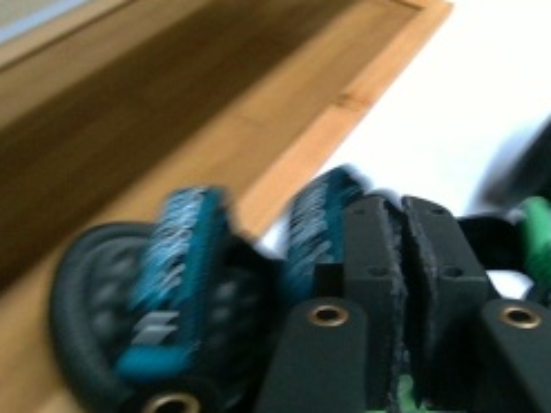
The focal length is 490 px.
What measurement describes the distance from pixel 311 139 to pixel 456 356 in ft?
0.690

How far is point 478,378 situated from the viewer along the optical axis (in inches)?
2.85

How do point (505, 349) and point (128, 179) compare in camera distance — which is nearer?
point (505, 349)

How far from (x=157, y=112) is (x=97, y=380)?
16.7 cm

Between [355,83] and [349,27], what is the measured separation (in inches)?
2.92

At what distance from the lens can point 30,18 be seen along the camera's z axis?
0.378 metres

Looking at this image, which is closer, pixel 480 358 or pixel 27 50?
pixel 480 358

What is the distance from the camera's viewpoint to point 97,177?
0.885 feet

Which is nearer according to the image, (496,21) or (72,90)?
(72,90)

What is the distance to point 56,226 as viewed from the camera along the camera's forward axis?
0.821 ft

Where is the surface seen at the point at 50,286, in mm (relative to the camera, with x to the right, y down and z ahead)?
(-89, 32, 210)

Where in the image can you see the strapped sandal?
(179, 273)

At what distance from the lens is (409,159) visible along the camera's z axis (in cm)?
27.8

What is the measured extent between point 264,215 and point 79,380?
4.14 inches

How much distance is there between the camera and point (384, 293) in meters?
0.078

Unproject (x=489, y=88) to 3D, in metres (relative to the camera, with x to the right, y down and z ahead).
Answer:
(0.150, -0.083, 0.320)

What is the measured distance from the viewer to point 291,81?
1.047 feet

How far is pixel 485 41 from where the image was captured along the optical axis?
0.359 meters
